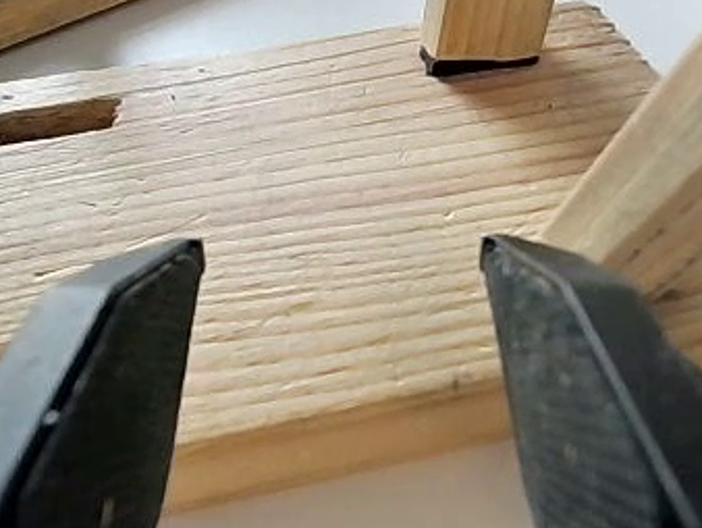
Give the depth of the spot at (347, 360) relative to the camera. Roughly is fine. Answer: The spot at (347, 360) sits about 13cm away.
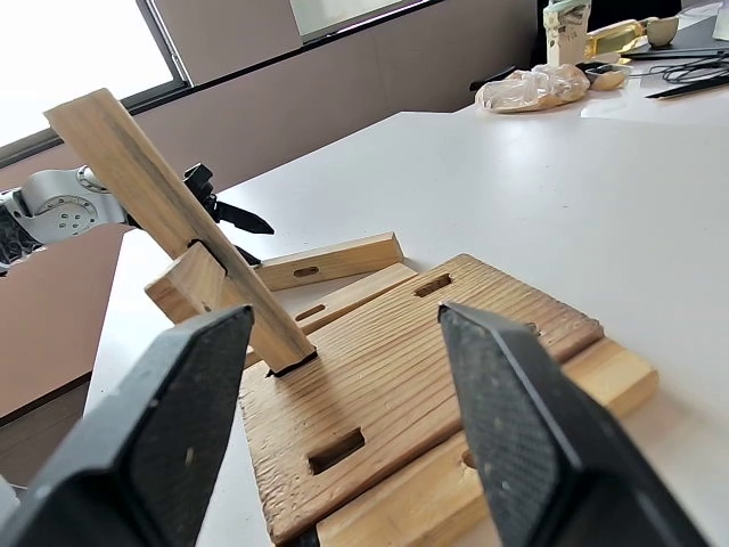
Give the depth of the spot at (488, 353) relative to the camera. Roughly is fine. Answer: The spot at (488, 353) sits about 7cm away.
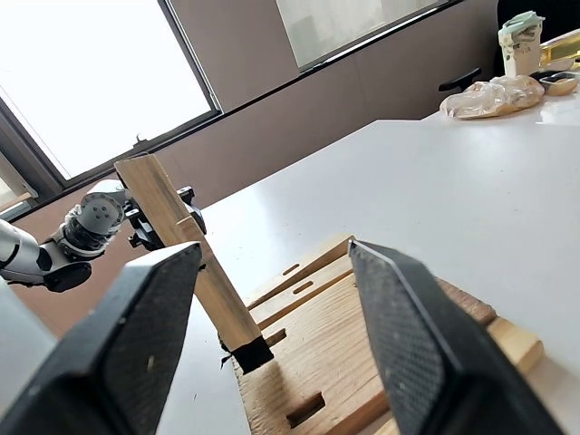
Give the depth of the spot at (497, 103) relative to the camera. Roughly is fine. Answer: The spot at (497, 103) sits about 57cm away.
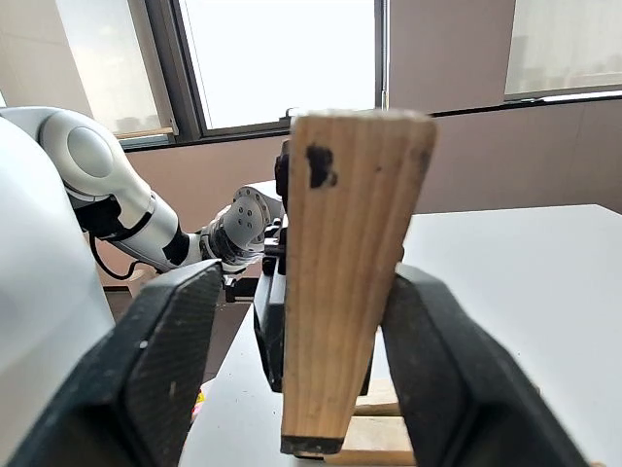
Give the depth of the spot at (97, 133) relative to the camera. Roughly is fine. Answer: The spot at (97, 133) sits about 28cm away.
